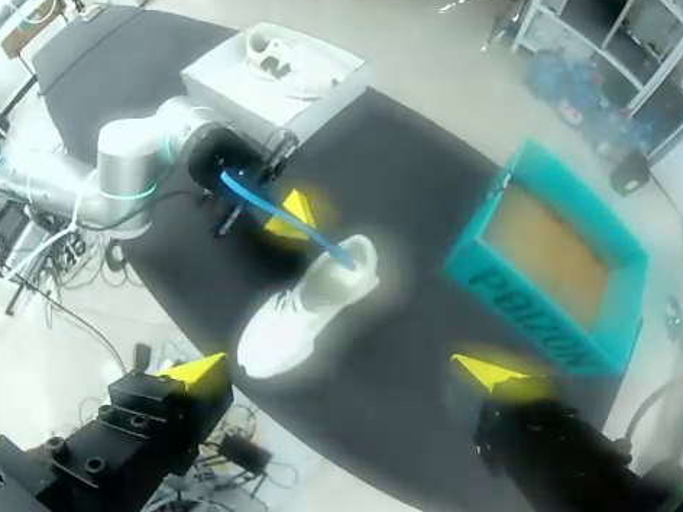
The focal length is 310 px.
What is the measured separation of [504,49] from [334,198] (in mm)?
2664

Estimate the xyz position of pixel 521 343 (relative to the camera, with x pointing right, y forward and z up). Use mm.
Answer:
(355, 511, -175)

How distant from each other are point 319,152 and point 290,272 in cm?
26.8

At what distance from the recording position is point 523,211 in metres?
0.585

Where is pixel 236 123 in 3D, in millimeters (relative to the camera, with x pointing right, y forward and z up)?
(-244, 632, 306)

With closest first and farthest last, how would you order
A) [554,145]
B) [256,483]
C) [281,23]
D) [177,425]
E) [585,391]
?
[177,425] → [585,391] → [256,483] → [554,145] → [281,23]

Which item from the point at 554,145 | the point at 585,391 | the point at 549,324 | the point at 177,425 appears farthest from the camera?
the point at 554,145

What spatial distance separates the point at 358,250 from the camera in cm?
46.0

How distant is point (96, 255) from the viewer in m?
1.338

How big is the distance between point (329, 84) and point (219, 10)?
2879 millimetres

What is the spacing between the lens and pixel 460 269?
1.667 ft

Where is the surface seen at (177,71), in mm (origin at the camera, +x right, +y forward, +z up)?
(-520, 732, 578)

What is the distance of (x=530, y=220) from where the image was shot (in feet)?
1.899

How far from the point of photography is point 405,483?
1.429 feet

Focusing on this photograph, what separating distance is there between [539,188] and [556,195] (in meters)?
0.045

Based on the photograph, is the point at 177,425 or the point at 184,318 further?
the point at 184,318

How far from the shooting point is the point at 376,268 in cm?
55.6

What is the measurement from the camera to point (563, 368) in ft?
1.598

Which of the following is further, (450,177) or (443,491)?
(450,177)

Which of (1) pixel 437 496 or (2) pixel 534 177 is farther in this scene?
(2) pixel 534 177

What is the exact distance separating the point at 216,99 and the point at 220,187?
429 millimetres

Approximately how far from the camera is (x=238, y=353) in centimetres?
46.9

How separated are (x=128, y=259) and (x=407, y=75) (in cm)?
200.0
